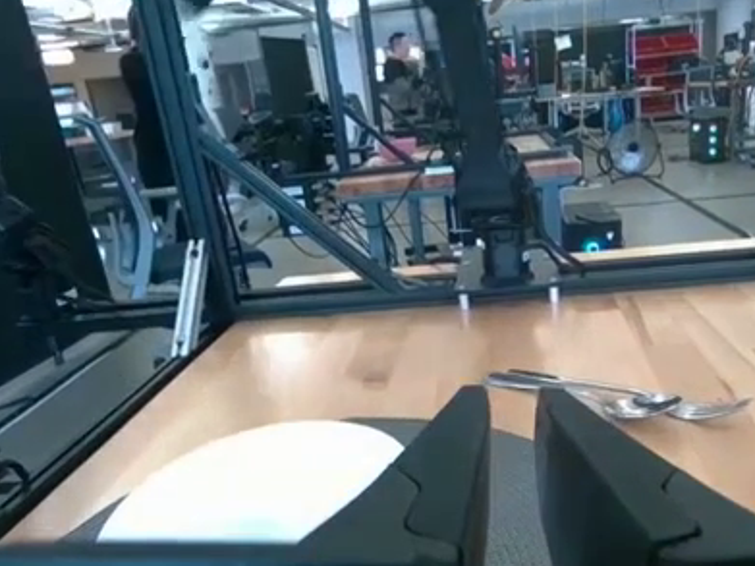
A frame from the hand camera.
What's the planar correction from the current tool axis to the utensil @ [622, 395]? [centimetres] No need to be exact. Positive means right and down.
[13, 19]
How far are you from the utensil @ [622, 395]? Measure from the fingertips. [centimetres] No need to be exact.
44
